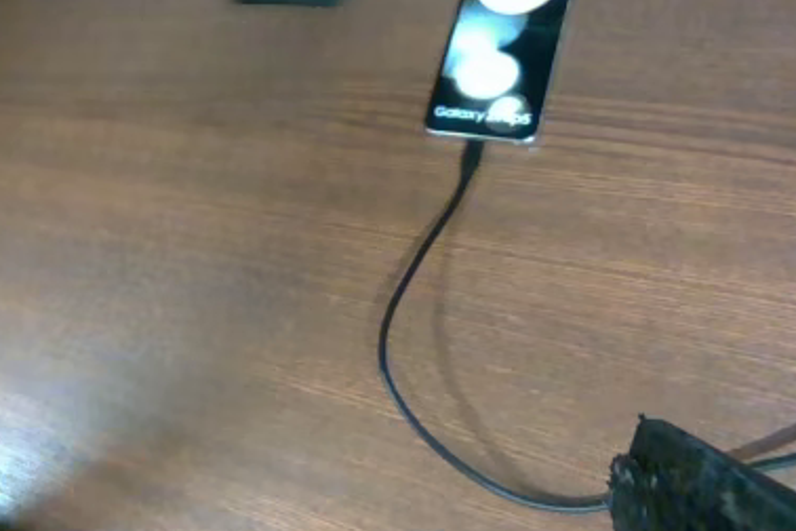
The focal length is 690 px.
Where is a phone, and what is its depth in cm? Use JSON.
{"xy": [493, 76], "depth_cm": 43.5}
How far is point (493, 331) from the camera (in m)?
0.375
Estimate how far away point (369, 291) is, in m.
0.412
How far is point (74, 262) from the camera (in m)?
0.517
